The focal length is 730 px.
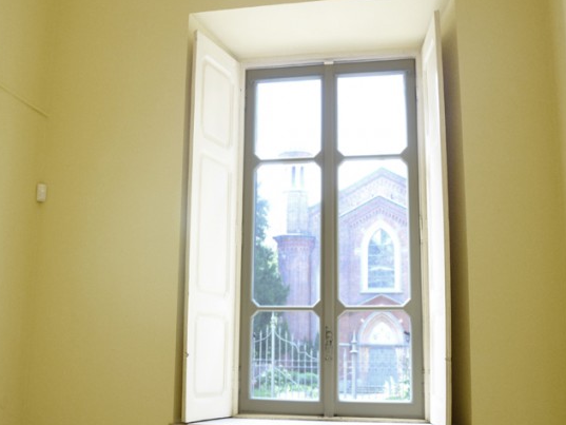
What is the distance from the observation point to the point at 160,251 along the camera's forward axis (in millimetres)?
4417

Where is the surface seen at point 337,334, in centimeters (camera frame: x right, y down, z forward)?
(36, 81, 490)

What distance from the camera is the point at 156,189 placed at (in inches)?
177

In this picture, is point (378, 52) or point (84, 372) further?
point (378, 52)

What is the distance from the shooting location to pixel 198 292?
4511 mm

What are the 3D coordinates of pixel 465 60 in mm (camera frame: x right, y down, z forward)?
(1059, -883, 4244)

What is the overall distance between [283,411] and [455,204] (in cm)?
176

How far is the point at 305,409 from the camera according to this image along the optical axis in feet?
15.8

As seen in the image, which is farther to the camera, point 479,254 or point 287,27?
point 287,27

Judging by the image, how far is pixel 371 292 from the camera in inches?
194

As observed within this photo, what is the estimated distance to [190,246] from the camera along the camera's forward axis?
14.6ft

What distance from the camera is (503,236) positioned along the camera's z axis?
4.05m

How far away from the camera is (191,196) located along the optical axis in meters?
4.51

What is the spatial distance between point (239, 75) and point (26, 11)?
1.54 meters

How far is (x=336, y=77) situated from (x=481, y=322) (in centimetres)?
214

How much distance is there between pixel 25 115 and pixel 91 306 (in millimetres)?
1241

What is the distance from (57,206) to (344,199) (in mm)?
1926

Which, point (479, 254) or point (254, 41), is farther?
point (254, 41)

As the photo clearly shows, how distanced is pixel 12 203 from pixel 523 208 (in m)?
2.94

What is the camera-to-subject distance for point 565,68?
3849mm

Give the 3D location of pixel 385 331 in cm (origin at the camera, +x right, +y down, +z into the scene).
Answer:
(67, 79, 485)
